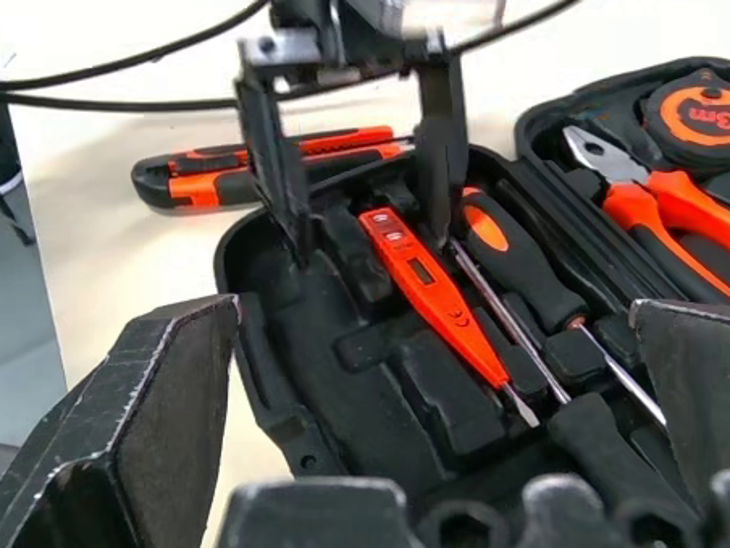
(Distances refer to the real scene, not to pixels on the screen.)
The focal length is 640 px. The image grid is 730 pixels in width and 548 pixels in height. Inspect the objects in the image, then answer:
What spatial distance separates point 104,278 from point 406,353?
0.518ft

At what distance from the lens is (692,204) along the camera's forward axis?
0.861ft

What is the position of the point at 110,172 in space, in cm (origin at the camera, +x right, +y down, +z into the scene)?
(-14.0, -5.6, 36.2)

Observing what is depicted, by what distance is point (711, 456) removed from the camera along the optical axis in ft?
0.251

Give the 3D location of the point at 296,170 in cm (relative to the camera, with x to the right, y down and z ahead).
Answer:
(-2.4, -3.7, 23.2)

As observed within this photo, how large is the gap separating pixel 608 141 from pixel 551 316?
0.114 meters

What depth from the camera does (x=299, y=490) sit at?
0.166 feet

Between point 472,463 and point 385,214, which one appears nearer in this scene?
point 472,463

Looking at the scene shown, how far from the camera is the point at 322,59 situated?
0.728 ft

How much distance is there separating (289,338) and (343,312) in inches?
0.96

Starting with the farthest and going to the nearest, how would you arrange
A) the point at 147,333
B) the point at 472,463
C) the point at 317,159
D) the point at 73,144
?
1. the point at 73,144
2. the point at 317,159
3. the point at 472,463
4. the point at 147,333

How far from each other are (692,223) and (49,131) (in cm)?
35.8

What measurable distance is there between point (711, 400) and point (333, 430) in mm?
165

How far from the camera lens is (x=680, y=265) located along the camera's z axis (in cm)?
24.0

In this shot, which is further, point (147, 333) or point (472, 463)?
point (472, 463)

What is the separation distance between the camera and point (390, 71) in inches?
9.44

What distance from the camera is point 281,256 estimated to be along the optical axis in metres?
0.287

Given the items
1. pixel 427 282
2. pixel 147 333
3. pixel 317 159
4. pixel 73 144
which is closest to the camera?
pixel 147 333

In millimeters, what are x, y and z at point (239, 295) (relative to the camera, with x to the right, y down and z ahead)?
(-50, 9, 260)

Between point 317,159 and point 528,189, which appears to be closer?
point 528,189

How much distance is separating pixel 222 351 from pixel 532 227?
0.659 ft

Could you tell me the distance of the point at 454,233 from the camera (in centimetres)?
27.4

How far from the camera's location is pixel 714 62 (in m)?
0.325
